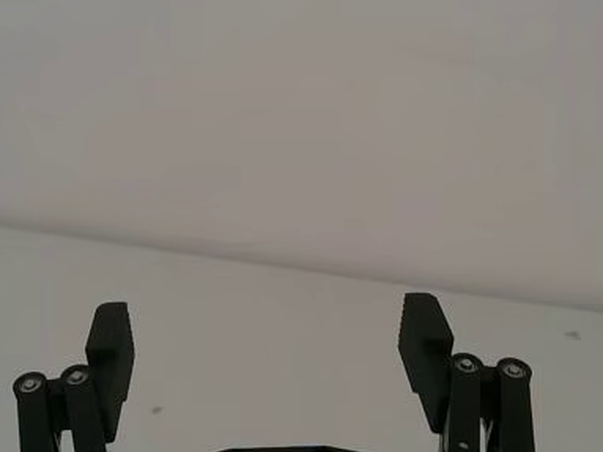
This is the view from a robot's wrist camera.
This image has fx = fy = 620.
Between the point at <589, 218> and the point at <82, 233>, the one lying at greater depth is the point at <82, 233>.
Seen from the camera, the point at <384, 288> lies at a depth of 426 millimetres.
Depth-wise, of the point at <528, 281> and the point at <137, 13>, the nearer is the point at <137, 13>.
From the look of it, the point at <159, 63> is 367 millimetres from the camera.
